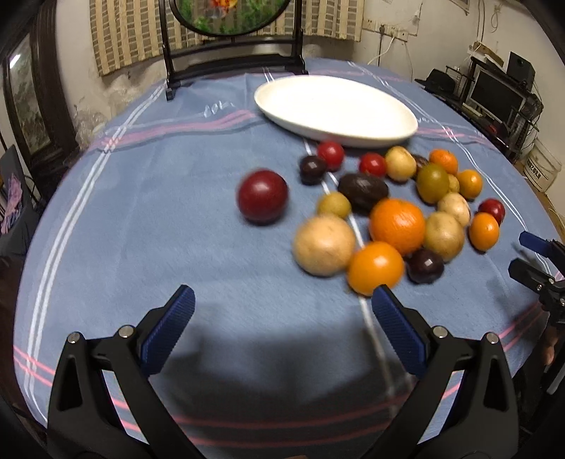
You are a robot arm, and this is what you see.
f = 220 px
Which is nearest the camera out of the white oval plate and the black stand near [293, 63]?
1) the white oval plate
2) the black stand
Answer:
1
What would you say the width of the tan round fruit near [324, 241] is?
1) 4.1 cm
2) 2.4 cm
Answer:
1
